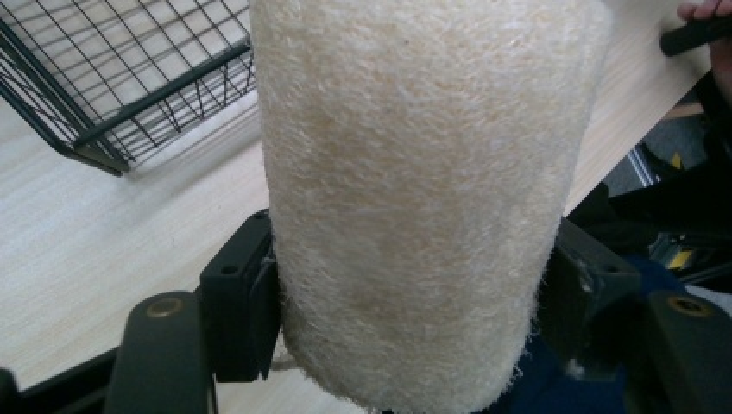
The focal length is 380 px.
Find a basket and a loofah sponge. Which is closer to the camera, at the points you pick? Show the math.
Basket: at (111, 95), depth ≈ 19.0 cm
Loofah sponge: at (415, 199), depth ≈ 5.2 cm
Comparison: 5.2 < 19.0
Closer: loofah sponge
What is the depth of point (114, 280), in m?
0.190
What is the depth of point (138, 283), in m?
0.193
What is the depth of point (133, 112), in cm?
12.1
